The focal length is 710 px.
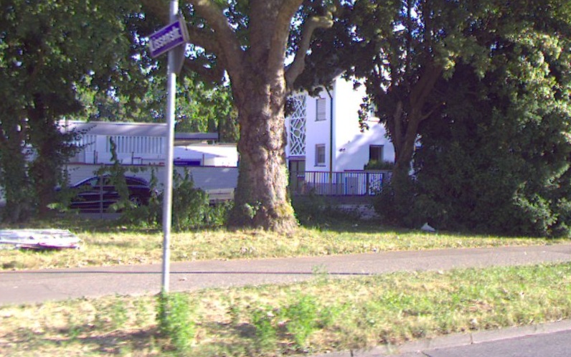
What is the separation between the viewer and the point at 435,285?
8.47 metres

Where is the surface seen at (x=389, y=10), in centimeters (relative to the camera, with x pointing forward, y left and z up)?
(1868, -278, 431)

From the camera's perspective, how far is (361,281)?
9087 mm

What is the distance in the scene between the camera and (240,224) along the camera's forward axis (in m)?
15.3

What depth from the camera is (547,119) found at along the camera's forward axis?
56.7 feet

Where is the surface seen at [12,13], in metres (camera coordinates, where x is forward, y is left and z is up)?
(16.65, 6.46, 3.75)

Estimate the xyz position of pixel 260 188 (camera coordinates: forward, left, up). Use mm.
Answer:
(15462, 559, -196)

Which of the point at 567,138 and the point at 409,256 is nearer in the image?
the point at 409,256

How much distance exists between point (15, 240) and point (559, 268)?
8.56 m

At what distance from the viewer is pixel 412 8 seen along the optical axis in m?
19.6

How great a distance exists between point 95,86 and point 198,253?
314 inches

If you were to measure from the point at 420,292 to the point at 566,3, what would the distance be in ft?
36.5

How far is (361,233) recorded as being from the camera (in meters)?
15.5

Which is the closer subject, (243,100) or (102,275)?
(102,275)

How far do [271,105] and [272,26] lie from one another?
166 centimetres

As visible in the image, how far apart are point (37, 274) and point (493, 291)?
606cm

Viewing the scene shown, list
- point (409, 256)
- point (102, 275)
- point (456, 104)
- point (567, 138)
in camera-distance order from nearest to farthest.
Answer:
1. point (102, 275)
2. point (409, 256)
3. point (567, 138)
4. point (456, 104)

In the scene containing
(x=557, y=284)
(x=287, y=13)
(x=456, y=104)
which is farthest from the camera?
(x=456, y=104)

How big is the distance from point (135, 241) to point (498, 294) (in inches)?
277

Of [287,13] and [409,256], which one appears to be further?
[287,13]

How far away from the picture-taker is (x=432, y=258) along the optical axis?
1212 cm

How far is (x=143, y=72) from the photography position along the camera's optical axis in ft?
62.9

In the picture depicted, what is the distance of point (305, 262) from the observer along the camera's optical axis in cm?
1126
